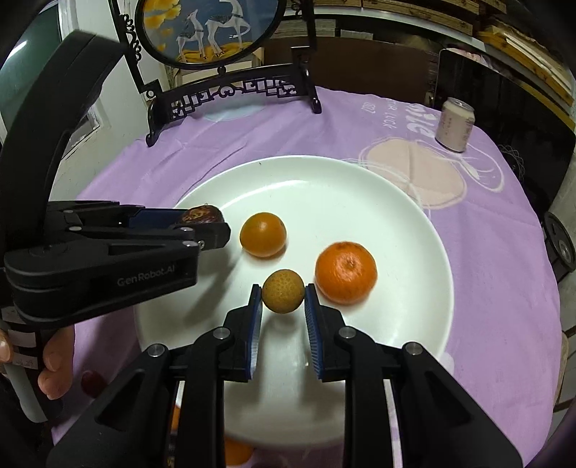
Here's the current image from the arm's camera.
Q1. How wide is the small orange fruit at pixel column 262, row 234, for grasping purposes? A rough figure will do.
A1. ~4 cm

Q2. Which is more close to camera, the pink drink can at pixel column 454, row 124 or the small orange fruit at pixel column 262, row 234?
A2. the small orange fruit

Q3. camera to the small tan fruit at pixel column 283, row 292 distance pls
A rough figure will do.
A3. ~11 cm

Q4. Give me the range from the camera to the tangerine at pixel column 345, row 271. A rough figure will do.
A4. ~14 cm

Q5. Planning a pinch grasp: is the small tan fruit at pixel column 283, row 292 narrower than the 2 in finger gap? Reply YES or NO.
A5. YES

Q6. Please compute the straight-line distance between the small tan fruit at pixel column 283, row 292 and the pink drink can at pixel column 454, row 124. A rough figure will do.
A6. ~38 cm

